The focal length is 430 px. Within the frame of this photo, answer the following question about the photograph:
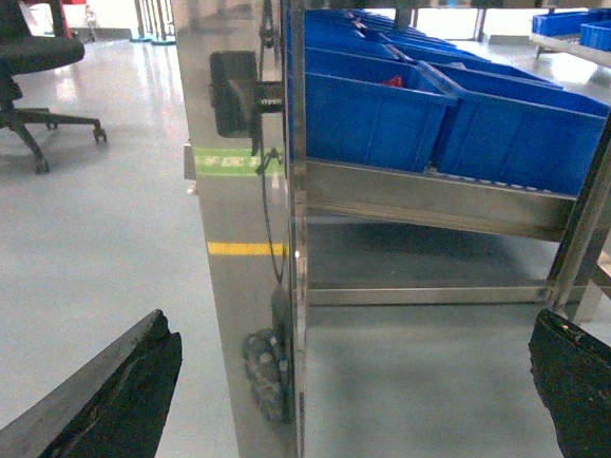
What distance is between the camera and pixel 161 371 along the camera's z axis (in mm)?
91

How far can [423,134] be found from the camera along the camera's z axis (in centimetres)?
83.4

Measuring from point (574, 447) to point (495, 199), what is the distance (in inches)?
33.85

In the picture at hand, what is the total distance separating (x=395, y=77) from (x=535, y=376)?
1.070m

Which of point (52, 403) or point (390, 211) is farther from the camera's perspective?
point (390, 211)

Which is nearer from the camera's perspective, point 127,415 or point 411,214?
point 127,415

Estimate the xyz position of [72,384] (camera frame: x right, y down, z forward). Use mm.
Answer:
(-40, 27, 73)

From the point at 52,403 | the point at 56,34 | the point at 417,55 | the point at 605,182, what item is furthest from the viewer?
the point at 56,34

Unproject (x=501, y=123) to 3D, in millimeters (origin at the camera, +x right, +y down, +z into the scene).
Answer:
(387, -208, 829)

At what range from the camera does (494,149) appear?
860 mm

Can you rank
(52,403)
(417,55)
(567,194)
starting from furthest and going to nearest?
1. (417,55)
2. (567,194)
3. (52,403)

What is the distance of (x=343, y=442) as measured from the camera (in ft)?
2.221

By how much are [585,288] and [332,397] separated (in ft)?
1.750

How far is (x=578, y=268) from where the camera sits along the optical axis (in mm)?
823

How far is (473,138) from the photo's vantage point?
0.845 m

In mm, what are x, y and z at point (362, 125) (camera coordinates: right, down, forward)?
(110, -202, 823)

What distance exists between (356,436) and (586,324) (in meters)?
0.597

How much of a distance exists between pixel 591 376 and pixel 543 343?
13 mm

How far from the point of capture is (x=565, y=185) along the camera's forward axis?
91.1 cm

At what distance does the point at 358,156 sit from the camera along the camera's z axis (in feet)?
2.819

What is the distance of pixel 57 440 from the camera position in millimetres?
63

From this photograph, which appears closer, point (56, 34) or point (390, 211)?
point (390, 211)

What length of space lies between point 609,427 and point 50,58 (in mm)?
1906
